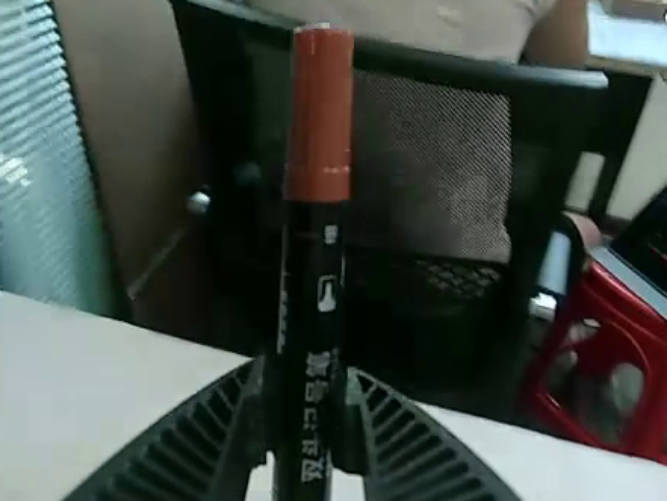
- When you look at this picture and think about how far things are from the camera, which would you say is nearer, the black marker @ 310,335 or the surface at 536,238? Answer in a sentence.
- The black marker @ 310,335 is nearer.
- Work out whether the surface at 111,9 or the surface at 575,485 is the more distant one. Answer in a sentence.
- The surface at 111,9 sits farther back.
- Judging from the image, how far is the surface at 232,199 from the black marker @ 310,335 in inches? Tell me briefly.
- 29.6 in
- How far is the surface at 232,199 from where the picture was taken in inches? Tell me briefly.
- Maybe 34.3 in.
